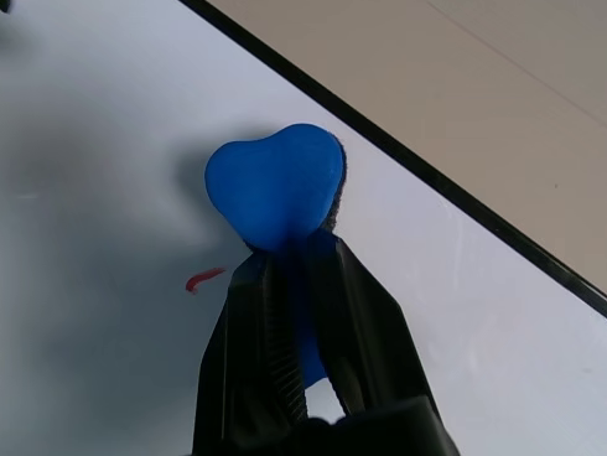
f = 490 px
Q: Camera-wise, pixel 292,221 or pixel 249,390, which is closer? Tell me briefly.
A: Pixel 249,390, it seems.
Q: Find the distance between the blue eraser near 278,187 and the camera. Tell me briefly.
A: I'd estimate 0.133m.
Q: distance camera pixel 268,197
Tell me briefly.
A: Around 0.133m.
Q: In the actual world, the blue eraser near 278,187 is how far from pixel 270,212? Tell me briefly.
A: The distance is about 0.007m.
Q: From this vantage point, how far off is pixel 290,258? Tell me briefly.
A: Roughly 0.130m.
Q: Pixel 290,258 and pixel 292,221: distance? Tell me briefly.
A: I'd say 0.010m.
Q: How far away does pixel 234,392 sit from the point where this was shot? Tell me briefly.
A: Depth: 0.084m.
Q: What's the distance to pixel 270,212 from the camera position? Tell me briefly.
A: Somewhere near 0.132m.
